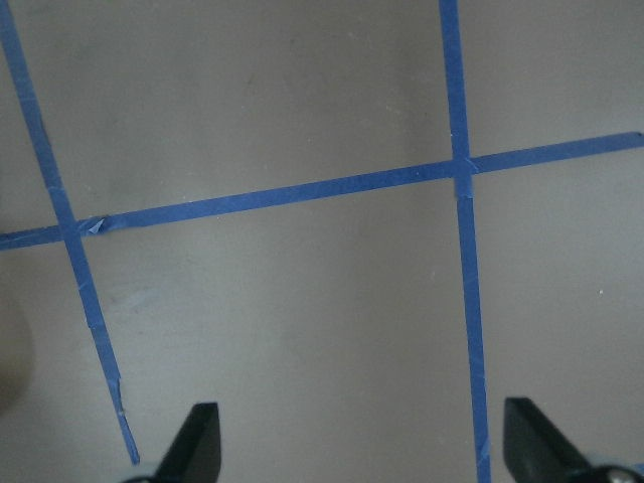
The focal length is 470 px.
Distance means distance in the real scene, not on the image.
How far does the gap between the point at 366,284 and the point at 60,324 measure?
190mm

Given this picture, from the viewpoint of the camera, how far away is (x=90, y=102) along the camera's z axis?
25.4 centimetres

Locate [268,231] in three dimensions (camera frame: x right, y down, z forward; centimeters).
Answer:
(-3.3, -0.7, 27.7)

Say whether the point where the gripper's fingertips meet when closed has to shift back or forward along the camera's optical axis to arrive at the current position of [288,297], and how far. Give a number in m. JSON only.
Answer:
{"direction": "forward", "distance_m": 0.127}

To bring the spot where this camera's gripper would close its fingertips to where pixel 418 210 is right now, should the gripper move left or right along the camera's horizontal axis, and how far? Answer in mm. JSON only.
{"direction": "right", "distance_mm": 44}

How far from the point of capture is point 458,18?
0.818 feet

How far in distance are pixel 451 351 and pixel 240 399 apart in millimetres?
140

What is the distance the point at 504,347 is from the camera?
0.302 m

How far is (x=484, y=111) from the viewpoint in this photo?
0.861 ft

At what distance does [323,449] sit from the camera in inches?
12.48

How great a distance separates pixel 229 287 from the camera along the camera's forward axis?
0.934ft

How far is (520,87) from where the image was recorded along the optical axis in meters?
0.260

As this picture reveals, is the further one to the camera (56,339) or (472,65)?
(56,339)

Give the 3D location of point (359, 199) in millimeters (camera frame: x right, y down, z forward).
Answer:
(21, -25, 273)

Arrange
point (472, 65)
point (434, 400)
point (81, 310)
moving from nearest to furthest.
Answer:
1. point (472, 65)
2. point (81, 310)
3. point (434, 400)

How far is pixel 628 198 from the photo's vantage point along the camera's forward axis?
0.914 ft

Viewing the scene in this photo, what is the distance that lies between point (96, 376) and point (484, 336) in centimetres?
25.0

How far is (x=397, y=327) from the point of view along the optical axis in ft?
0.968

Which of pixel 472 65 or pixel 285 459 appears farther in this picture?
pixel 285 459

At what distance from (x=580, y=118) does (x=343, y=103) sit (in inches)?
5.32

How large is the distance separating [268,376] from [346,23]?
0.705ft

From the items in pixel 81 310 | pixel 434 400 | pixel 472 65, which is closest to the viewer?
pixel 472 65

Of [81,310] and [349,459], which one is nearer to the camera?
[81,310]

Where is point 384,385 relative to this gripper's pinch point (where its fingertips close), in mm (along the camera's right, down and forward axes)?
(28, 36, 145)

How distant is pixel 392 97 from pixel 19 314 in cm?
25.8

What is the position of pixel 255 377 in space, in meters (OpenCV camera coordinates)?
(-0.044, 0.087, 0.301)

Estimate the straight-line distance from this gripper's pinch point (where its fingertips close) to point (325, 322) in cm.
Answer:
13.2
